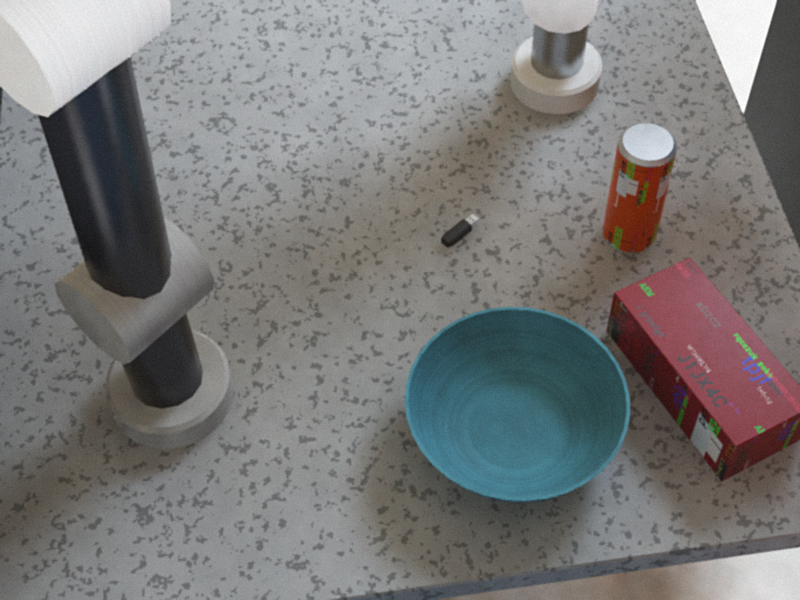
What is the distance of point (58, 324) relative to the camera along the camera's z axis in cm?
115.8

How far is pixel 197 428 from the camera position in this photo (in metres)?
1.061

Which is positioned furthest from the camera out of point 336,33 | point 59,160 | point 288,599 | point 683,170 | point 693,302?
point 336,33

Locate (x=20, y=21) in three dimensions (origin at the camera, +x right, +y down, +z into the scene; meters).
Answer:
(-0.206, -0.151, 0.661)

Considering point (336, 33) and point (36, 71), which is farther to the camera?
point (336, 33)

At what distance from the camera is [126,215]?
0.839 metres

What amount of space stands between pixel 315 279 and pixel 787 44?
940 mm

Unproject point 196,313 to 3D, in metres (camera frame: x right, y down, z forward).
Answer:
(-0.194, 0.013, 1.161)

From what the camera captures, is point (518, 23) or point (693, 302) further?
point (518, 23)

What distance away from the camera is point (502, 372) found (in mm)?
1104

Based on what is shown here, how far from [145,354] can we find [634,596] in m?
1.005

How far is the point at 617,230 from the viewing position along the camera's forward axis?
1167 mm

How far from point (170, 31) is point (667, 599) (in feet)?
3.410

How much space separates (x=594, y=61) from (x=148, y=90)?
0.486 metres

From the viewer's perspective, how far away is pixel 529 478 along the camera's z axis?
1.045m

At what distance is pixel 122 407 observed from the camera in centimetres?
106.3

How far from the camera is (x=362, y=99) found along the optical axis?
1.320 meters
